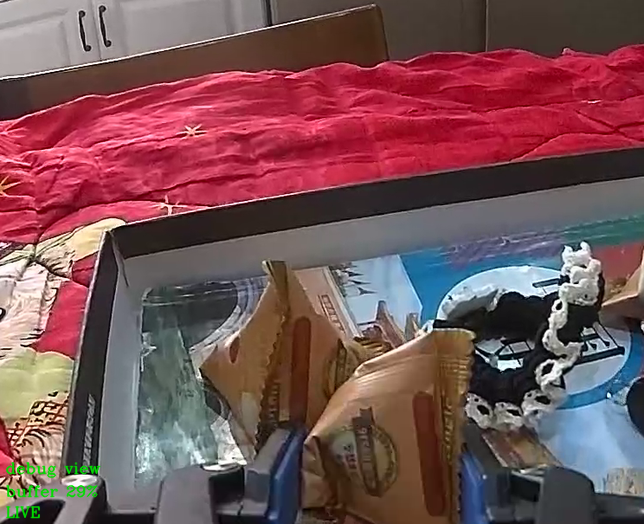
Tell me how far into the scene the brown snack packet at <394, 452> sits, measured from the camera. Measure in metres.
0.141 metres.
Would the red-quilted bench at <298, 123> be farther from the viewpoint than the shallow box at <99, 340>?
Yep.
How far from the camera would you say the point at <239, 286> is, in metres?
0.256 metres.
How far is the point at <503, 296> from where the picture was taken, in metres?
0.213 metres.
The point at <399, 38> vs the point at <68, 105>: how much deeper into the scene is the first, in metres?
0.841 metres.
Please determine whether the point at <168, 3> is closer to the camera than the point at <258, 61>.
Nope.
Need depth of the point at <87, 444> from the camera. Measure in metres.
0.163 metres.
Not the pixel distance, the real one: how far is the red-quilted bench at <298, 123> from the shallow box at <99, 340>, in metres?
0.245 metres.
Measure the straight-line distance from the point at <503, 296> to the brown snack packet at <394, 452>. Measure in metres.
0.092 metres.
